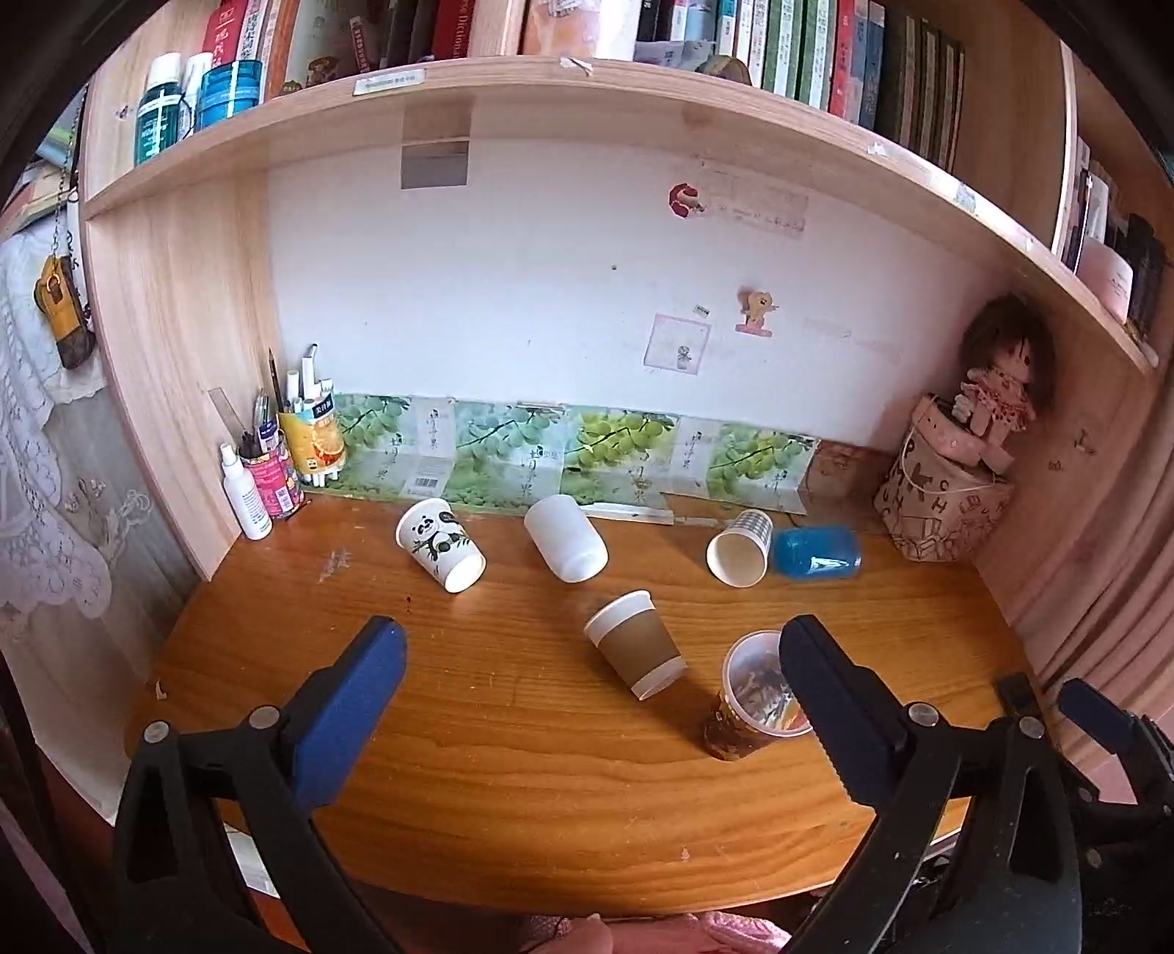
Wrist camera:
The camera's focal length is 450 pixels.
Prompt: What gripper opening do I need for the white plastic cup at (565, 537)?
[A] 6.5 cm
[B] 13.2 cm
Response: [A] 6.5 cm

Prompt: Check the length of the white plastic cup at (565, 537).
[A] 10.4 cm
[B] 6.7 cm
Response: [A] 10.4 cm

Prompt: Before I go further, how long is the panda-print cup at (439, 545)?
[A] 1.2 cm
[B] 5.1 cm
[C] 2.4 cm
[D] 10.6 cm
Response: [D] 10.6 cm

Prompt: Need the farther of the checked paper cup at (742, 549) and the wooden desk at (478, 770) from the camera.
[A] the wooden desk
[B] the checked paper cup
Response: [B] the checked paper cup

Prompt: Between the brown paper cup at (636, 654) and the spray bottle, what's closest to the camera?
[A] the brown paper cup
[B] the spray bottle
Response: [A] the brown paper cup

